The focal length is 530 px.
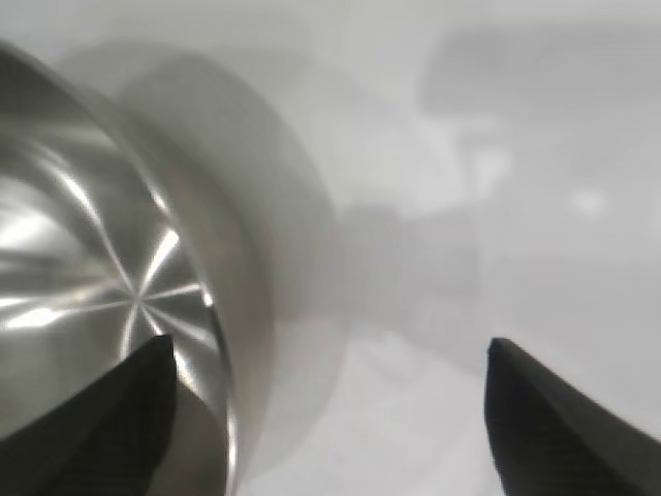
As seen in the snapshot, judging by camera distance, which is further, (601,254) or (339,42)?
(339,42)

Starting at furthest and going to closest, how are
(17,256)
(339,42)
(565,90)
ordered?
(17,256) → (339,42) → (565,90)

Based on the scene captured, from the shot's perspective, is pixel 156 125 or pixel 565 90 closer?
pixel 565 90

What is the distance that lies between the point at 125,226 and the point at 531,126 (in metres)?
0.210

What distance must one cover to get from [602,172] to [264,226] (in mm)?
166

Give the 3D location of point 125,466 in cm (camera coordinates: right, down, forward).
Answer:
(-3.3, 3.7, 8.6)

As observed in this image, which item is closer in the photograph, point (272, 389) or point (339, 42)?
point (339, 42)

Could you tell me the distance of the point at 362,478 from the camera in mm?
284

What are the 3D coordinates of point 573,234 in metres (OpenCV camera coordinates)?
(0.104, -0.001, 0.230)

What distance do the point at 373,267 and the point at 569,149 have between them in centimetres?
10.4

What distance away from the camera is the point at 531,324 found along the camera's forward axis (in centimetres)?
24.2

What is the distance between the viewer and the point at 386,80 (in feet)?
0.829

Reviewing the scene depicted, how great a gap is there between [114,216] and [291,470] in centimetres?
17.2

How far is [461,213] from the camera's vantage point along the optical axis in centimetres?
24.8

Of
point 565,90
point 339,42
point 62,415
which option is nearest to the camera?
point 62,415

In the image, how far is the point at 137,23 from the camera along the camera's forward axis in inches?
12.06

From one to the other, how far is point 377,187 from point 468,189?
0.044 metres

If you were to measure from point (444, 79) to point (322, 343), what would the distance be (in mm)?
147

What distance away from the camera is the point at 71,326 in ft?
0.996

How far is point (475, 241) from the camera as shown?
0.809ft

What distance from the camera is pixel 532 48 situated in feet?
0.744

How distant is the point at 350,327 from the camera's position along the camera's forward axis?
276 millimetres

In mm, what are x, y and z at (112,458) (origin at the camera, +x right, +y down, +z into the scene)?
(-33, 33, 80)
